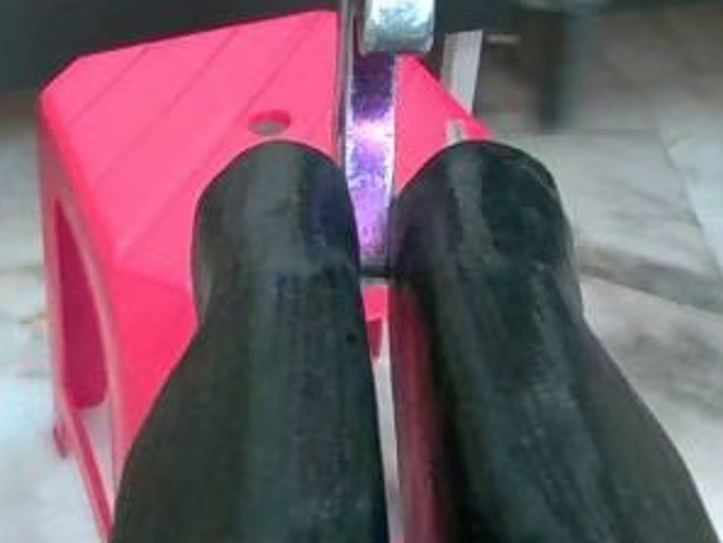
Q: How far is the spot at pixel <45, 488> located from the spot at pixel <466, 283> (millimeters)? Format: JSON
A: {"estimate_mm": 941}
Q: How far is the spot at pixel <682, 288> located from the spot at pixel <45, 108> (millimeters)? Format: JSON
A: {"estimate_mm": 800}
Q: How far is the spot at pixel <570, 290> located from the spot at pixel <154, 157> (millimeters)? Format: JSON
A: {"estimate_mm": 555}
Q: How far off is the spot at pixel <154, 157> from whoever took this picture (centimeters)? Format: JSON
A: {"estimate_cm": 60.9}
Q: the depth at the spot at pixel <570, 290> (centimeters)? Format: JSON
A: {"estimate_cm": 7.9}
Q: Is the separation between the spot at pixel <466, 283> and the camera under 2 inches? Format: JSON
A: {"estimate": false}
